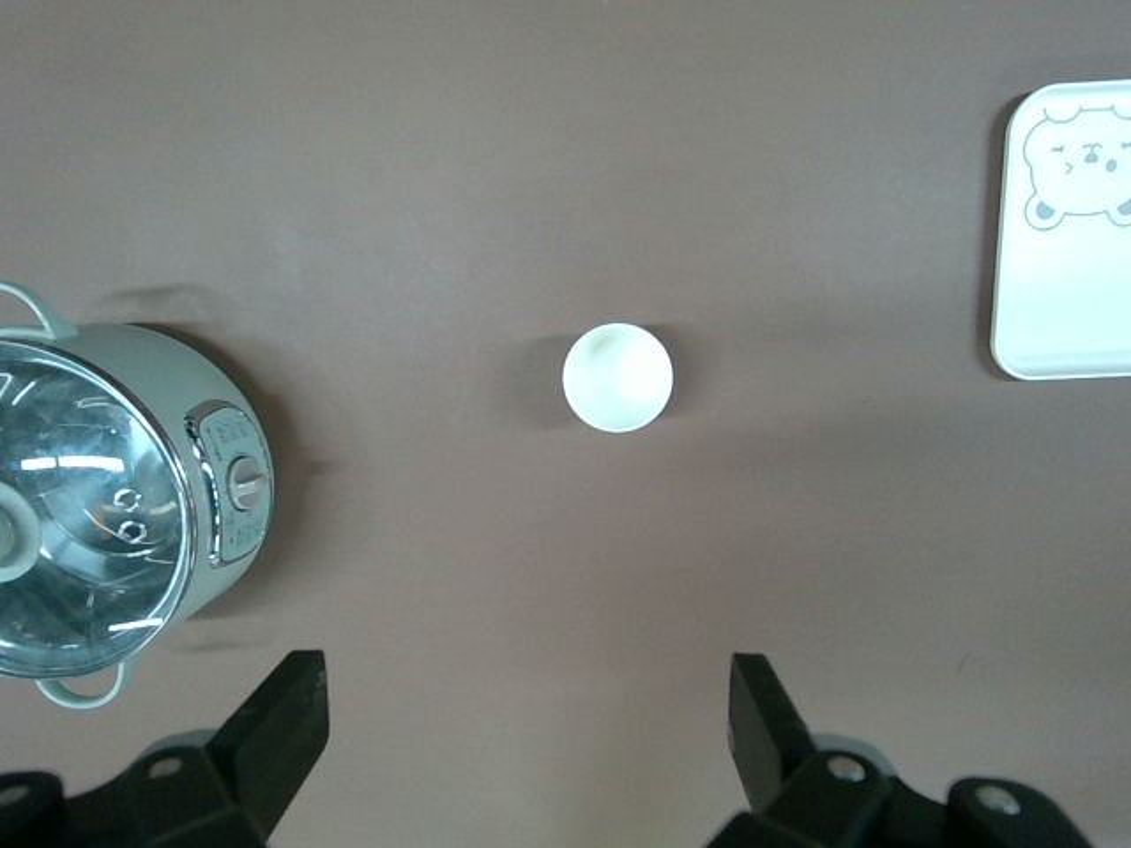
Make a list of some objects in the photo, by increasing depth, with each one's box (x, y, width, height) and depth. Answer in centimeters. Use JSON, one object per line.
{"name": "electric cooking pot", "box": [0, 283, 274, 425], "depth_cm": 49.5}
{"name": "white round cup", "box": [562, 323, 111, 110], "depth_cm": 49.5}
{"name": "white rectangular tray", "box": [991, 81, 140, 299], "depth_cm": 54.0}

